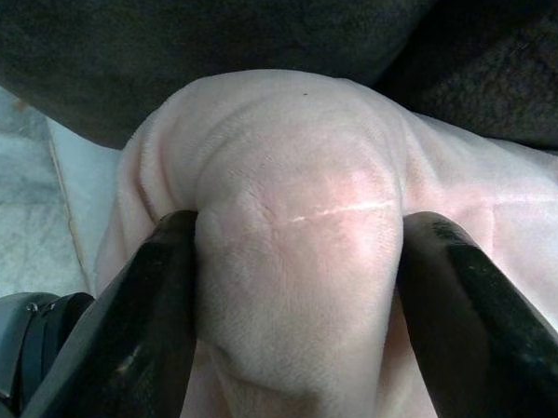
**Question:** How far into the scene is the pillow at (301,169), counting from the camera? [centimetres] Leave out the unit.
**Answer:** 6.9

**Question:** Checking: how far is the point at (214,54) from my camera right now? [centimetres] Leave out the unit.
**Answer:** 15.6

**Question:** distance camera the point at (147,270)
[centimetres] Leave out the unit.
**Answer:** 6.5

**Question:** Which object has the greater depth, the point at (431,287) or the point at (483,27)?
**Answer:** point at (483,27)

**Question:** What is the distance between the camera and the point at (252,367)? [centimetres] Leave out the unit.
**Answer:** 6.5

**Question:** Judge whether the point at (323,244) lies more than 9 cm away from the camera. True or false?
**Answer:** false

